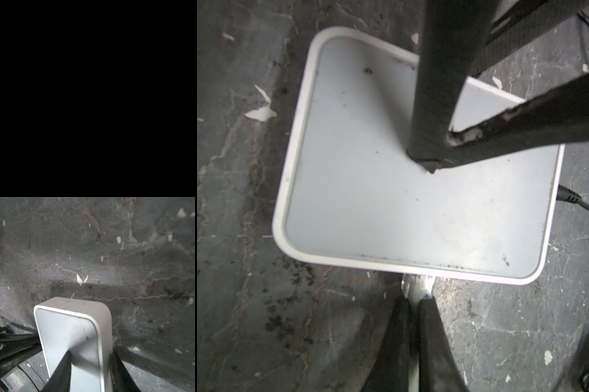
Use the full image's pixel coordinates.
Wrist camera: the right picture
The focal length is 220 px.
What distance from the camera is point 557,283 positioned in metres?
0.118

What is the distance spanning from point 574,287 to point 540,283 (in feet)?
0.087

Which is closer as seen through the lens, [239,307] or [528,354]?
[239,307]

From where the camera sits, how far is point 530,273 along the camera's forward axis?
9.3cm

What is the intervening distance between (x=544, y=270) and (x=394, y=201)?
0.323ft

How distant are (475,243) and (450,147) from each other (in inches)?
1.61

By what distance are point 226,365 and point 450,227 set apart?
0.096 m

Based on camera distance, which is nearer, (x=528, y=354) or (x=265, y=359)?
(x=265, y=359)

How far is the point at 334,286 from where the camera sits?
0.095m

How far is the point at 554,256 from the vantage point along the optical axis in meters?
0.117

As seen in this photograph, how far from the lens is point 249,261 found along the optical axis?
0.089 meters

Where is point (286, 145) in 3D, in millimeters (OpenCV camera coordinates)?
(-40, -19, 89)

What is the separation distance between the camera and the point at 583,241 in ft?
0.394

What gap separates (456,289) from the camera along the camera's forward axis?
4.18 inches

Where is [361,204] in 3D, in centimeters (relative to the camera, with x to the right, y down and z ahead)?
(-1.0, 0.2, 7.8)

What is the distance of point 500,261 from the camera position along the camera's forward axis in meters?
0.090

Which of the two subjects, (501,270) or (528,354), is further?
(528,354)
